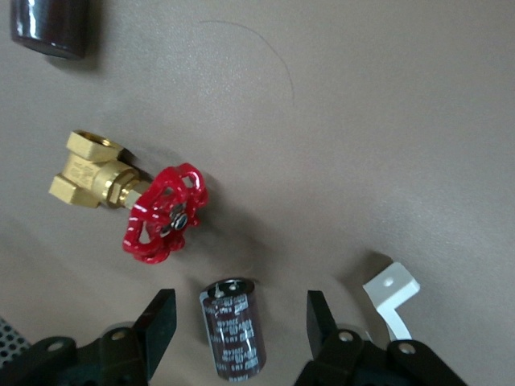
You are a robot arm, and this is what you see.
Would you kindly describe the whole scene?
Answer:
Several hardware parts lie on a plain grey surface, including a brass valve with a red handle, a dark cylinder with white printing and a white angled bracket. Another dark cylinder is partly visible at the top left. The black fingers of a gripper reach in from the bottom edge.
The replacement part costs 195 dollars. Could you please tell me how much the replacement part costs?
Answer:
The replacement part costs 195 dollars.
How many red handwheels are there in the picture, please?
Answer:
One
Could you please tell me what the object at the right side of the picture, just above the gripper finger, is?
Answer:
A white angled bracket
